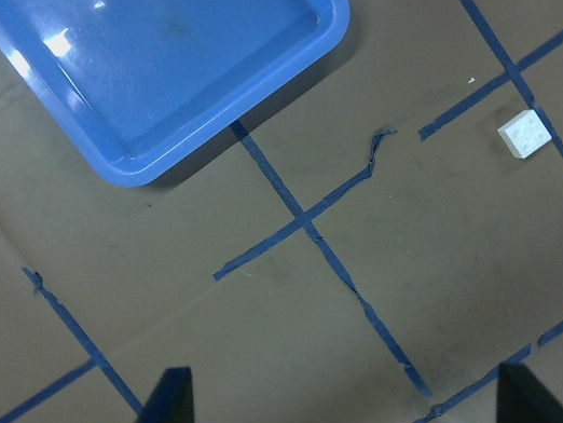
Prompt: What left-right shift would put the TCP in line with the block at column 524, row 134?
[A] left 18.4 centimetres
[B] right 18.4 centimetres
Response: B

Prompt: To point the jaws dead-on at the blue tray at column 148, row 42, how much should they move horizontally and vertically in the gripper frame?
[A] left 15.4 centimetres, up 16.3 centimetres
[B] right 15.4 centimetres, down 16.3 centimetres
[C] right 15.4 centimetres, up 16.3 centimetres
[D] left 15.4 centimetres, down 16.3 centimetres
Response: A

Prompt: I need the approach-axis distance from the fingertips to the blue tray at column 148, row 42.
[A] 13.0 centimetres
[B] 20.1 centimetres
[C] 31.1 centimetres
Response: C

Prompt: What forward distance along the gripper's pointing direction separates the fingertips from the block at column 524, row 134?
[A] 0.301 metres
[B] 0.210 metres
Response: A

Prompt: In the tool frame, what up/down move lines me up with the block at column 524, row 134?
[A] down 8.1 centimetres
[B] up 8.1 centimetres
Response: B

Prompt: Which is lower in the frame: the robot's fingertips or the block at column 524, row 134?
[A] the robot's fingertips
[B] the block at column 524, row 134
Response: A

